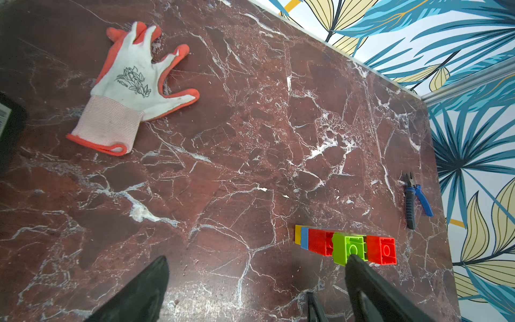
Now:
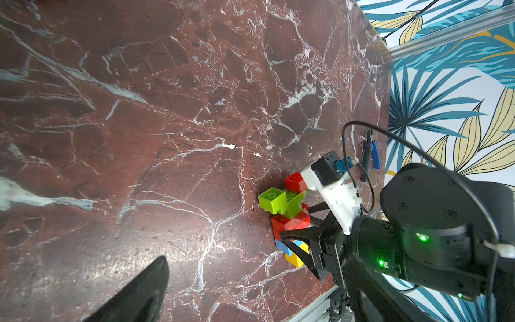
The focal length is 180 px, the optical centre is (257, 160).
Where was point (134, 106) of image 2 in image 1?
[204, 164]
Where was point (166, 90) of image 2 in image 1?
[222, 154]
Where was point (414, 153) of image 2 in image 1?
[479, 198]
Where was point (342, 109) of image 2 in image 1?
[369, 156]
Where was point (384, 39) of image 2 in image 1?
[412, 89]
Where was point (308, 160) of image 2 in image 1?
[335, 202]
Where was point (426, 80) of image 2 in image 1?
[472, 120]
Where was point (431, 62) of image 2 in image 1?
[473, 103]
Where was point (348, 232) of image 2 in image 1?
hidden
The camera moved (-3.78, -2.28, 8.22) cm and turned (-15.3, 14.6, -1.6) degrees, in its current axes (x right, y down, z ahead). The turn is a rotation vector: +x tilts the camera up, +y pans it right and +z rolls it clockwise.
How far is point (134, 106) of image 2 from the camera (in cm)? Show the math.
In image 1: (204, 164)
Lens distortion: small
Without the rotation = (204, 164) rotated by (15.3, -14.6, 1.6) degrees = (146, 110)
Shift in x = 146 - 134 = 12 px
Pixels from centre = 146 - 257 = -111 px
Depth = (focal length * move right - pixels from centre * move ahead) / shift = (180 * (-3.78) - (-111) * 8.22) / 12 = (-680.4 - (-912.42)) / 12 = 232.02 / 12 = 19.3 cm
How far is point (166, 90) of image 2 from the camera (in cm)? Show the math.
In image 1: (222, 154)
Lens distortion: small
Without the rotation = (222, 154) rotated by (15.3, -14.6, 1.6) degrees = (168, 99)
Shift in y = 99 - 90 = 9 px, too small to triangulate
Depth by eye ≈ 20.2 cm
